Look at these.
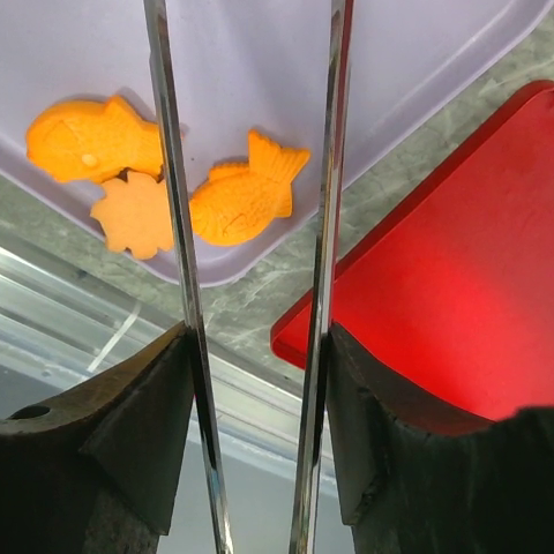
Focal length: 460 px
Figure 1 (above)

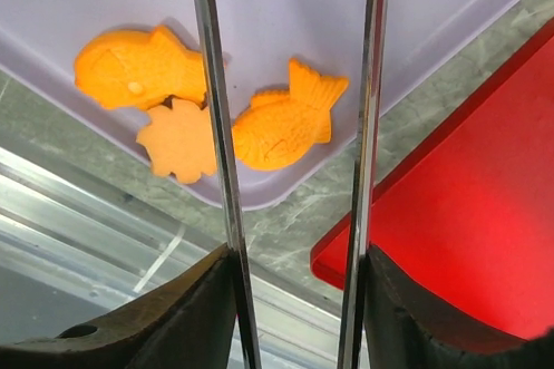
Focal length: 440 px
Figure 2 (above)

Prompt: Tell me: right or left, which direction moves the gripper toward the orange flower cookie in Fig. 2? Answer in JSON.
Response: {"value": "left"}

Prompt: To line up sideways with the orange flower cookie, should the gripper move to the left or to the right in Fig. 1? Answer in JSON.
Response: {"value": "left"}

